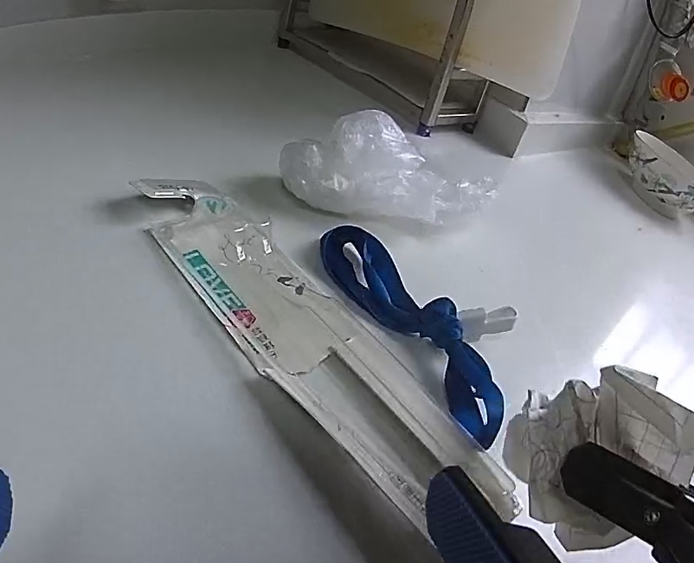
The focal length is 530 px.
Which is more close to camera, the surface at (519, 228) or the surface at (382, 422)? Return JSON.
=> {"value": "surface at (382, 422)"}
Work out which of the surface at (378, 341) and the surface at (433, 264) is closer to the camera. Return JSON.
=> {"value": "surface at (378, 341)"}
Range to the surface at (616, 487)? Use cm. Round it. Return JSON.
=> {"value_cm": 14}
